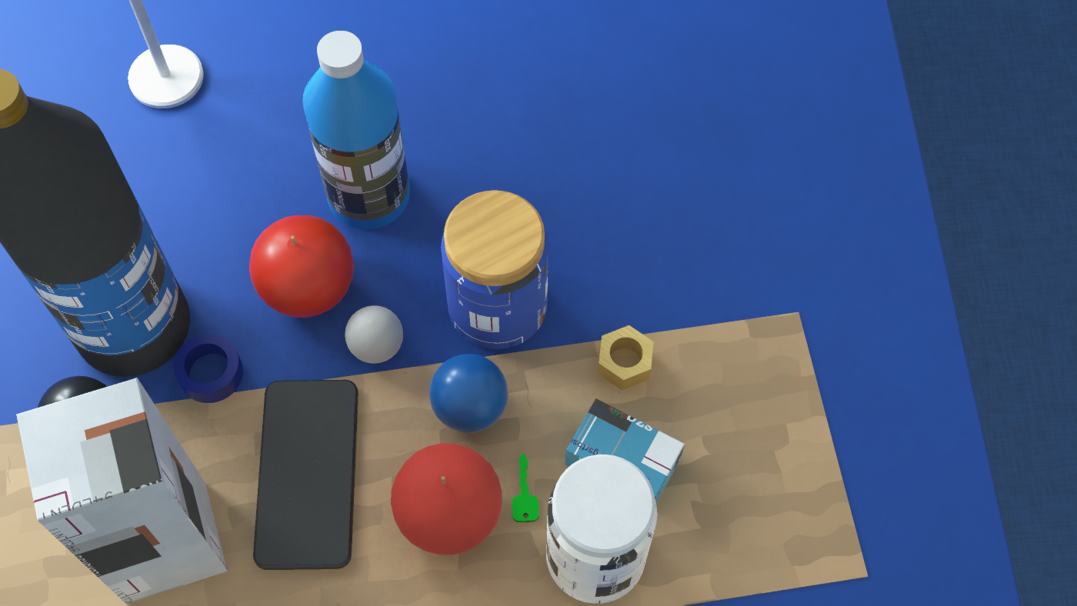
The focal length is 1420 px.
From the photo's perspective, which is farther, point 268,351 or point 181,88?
point 181,88

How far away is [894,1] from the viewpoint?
205.1cm

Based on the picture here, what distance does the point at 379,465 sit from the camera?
102.7 centimetres

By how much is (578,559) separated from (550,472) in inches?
5.56

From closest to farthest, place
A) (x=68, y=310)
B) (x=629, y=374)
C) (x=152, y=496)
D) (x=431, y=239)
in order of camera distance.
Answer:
(x=152, y=496), (x=68, y=310), (x=629, y=374), (x=431, y=239)

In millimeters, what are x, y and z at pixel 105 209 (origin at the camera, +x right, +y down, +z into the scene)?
(-268, -58, 879)

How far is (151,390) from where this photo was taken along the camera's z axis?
1.053m

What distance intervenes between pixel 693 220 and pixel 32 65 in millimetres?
561

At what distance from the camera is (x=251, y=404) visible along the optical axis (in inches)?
41.23

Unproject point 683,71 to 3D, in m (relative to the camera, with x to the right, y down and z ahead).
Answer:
(0.120, -0.192, 1.179)

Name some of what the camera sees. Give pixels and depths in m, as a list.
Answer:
- bottle (356, 134): 0.991 m

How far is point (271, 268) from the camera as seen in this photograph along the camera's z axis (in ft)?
3.362

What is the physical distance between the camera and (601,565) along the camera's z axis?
890 millimetres

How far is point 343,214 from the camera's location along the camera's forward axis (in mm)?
1101

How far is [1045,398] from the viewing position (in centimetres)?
178.5

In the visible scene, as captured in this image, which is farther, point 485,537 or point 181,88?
point 181,88

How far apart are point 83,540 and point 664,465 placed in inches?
15.33

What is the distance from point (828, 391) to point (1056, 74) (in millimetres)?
1140
